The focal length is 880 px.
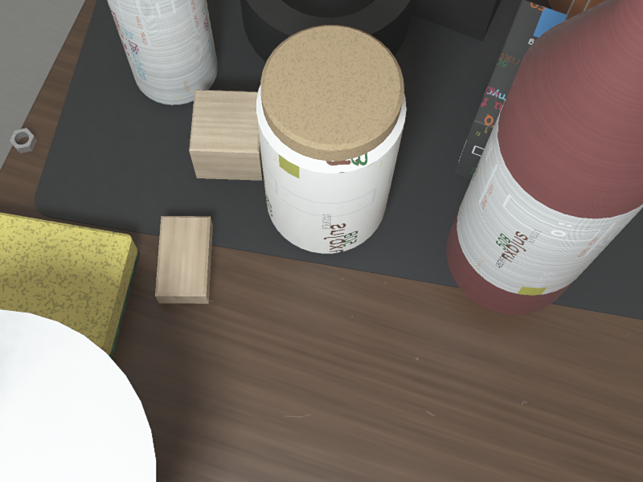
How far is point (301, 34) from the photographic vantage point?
1.356ft

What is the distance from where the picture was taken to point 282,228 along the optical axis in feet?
1.664

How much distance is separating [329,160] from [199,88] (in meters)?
0.170

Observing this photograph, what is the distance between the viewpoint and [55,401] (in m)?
0.359

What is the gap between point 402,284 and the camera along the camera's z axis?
0.517m

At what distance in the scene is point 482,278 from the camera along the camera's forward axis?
0.478 meters

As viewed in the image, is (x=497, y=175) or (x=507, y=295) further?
(x=507, y=295)

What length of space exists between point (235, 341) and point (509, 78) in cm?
21.3

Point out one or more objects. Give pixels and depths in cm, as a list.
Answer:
- nut [21,135]: 54.4 cm
- cube [226,136]: 50.3 cm
- jar [329,135]: 39.5 cm
- block [184,259]: 50.1 cm

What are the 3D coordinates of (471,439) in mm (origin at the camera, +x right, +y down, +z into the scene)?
(83, 110, 486)

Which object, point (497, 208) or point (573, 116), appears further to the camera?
point (497, 208)

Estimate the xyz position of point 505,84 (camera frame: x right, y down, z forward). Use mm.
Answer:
(102, -86, 485)

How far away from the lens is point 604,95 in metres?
0.312

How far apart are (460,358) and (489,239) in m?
0.095

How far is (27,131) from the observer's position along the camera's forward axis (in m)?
0.541

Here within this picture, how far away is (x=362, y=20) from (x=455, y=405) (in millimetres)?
230

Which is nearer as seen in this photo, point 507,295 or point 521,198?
point 521,198

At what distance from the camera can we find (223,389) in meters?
0.494
